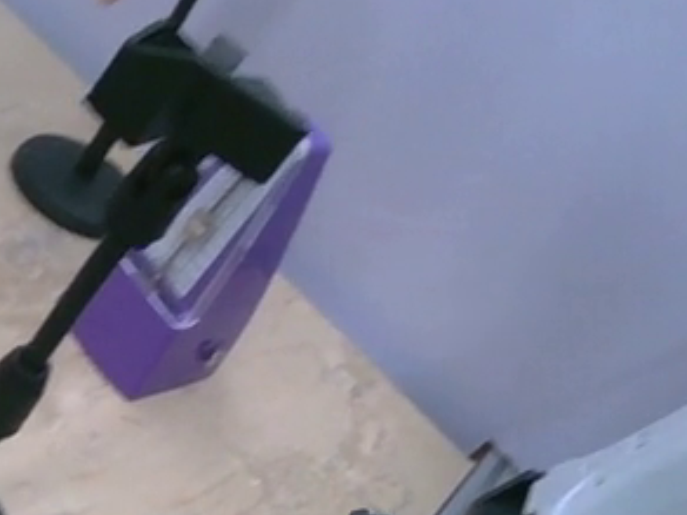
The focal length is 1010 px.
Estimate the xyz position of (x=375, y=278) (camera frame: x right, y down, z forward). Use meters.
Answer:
(0.023, 0.020, 0.903)

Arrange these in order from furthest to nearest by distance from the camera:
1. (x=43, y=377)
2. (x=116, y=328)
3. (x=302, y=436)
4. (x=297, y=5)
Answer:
(x=297, y=5), (x=302, y=436), (x=116, y=328), (x=43, y=377)

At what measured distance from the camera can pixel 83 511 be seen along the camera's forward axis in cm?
56.5

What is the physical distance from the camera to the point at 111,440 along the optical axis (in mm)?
622

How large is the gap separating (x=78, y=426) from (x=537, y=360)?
0.404m

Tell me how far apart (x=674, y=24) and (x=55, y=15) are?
534mm

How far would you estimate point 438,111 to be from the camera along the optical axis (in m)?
0.854

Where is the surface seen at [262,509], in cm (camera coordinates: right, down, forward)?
(-5.4, 16.7, 66.7)

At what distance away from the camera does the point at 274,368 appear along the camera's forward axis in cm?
79.5

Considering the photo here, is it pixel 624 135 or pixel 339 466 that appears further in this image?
pixel 624 135

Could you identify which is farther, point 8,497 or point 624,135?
point 624,135

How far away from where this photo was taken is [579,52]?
0.806 m

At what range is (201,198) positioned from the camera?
64.3cm

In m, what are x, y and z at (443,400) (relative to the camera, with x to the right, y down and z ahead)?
(0.081, 0.125, 0.904)

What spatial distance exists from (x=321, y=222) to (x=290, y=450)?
0.245 meters

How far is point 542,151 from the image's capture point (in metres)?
0.831

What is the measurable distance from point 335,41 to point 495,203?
7.28 inches

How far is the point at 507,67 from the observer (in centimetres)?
82.7

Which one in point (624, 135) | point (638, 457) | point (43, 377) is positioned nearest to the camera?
point (43, 377)

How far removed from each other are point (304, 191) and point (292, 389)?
7.95 inches

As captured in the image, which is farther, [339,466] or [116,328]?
[339,466]

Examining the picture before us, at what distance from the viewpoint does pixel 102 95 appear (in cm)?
30.4

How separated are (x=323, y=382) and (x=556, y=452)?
204 mm
